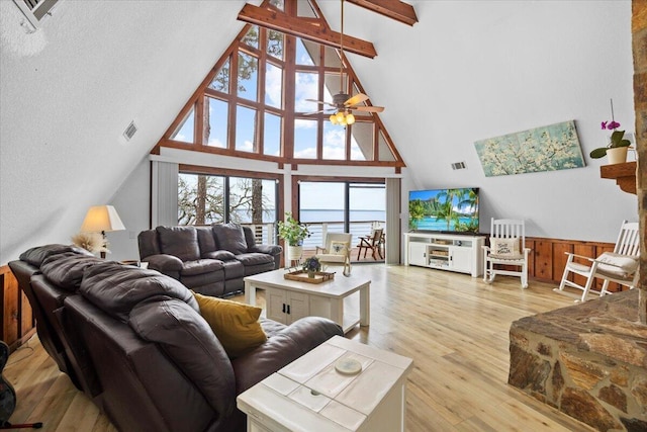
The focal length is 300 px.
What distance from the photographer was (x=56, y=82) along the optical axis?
1.57 meters

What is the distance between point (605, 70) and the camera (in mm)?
3189

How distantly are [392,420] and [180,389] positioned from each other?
0.75 m

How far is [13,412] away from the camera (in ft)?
5.57

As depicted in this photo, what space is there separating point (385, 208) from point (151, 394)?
625 cm

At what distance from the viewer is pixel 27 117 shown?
1.52 m

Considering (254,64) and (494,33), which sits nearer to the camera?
(494,33)

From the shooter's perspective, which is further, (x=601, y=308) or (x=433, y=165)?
(x=433, y=165)

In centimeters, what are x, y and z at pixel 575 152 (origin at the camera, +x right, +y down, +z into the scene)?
(337, -85, 396)

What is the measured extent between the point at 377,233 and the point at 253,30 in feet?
16.7

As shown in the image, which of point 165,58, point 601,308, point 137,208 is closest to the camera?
point 601,308

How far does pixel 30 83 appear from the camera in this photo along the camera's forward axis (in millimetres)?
1388

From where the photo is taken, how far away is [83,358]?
4.68ft

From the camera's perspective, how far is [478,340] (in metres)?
2.72

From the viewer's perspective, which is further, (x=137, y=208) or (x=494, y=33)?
(x=137, y=208)

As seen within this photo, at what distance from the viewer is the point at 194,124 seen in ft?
17.6

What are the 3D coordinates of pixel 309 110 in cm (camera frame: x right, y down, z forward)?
(-30, -233, 659)

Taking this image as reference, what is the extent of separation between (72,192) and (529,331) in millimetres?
4023

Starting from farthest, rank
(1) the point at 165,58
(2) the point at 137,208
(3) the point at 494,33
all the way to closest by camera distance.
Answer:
(2) the point at 137,208
(3) the point at 494,33
(1) the point at 165,58

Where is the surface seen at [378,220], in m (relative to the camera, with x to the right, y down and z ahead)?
(1.40, 0.10, 7.55)

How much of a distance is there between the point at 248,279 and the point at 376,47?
474cm

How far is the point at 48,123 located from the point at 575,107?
5147mm

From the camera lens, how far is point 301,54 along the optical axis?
6586 mm
